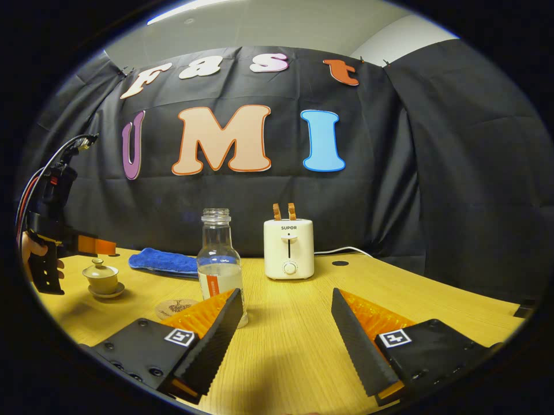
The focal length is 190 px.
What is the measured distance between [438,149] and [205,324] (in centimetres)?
90.2

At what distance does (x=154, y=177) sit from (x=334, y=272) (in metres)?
0.751

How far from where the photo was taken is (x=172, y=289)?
329 millimetres

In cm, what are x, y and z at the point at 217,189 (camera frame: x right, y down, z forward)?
(-21.4, -7.4, 62.8)

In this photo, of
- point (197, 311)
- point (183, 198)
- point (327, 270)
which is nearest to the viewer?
point (197, 311)

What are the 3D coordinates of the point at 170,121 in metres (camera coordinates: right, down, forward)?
(-0.451, -0.408, 0.592)

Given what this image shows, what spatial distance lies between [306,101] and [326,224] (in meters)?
0.607

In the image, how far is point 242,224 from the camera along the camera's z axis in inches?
25.24

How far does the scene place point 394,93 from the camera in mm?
665

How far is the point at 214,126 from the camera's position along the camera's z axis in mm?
613

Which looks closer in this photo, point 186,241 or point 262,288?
point 262,288

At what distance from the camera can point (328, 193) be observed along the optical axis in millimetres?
663

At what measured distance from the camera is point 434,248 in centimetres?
53.6

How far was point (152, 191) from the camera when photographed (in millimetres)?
604

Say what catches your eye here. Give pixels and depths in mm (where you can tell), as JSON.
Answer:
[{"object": "coaster", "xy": [175, 307], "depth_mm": 248}, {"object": "bottle", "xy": [219, 262], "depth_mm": 220}, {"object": "teacup", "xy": [101, 278]}]

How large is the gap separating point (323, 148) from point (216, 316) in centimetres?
70.2

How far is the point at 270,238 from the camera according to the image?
1.487 feet

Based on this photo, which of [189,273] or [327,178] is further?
[327,178]
